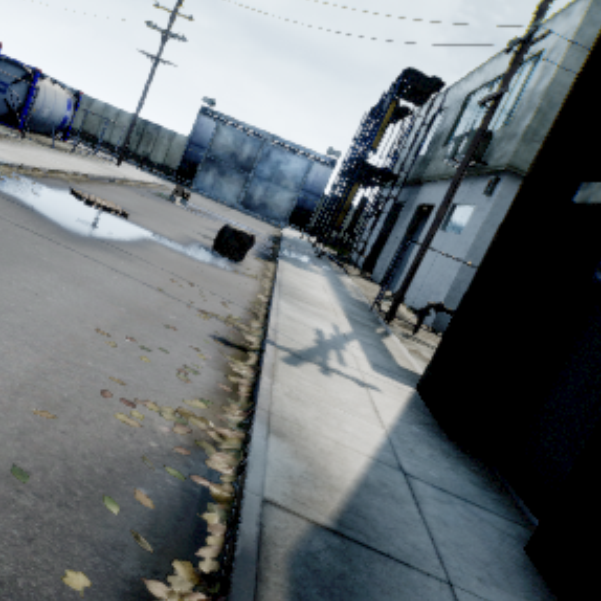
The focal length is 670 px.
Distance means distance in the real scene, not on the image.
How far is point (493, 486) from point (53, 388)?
4701mm

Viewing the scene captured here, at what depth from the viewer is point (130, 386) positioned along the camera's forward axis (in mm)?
5931

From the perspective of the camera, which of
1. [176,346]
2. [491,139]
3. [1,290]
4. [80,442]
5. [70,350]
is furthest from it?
[491,139]

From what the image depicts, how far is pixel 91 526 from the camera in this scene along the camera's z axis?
11.8 ft

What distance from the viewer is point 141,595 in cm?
326

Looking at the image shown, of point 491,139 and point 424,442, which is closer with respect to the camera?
point 424,442

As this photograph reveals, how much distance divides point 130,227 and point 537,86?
12.2 meters

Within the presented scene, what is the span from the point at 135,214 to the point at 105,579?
16875mm

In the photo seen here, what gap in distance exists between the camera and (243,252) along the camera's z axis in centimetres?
1866

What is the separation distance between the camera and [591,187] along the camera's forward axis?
7860 mm

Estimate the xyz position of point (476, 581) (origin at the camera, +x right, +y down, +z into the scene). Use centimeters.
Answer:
(117, 194, 488)

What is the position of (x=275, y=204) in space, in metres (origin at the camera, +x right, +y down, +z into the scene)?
(-2.29, -7.67, 54.32)

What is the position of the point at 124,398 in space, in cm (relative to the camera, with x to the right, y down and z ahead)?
(-151, 84, 553)

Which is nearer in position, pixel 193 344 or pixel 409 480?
pixel 409 480

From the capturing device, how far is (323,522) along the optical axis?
15.1 ft

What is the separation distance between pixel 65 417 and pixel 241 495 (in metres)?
1.41

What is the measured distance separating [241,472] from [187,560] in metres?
1.22

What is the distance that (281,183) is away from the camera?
5413 cm

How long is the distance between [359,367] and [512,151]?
463 inches

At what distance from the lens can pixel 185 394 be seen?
6.39 meters

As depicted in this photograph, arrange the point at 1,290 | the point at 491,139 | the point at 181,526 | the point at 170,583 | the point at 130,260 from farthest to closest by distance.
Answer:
the point at 491,139, the point at 130,260, the point at 1,290, the point at 181,526, the point at 170,583

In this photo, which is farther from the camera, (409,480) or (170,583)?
(409,480)

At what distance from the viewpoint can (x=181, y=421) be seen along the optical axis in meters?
5.63
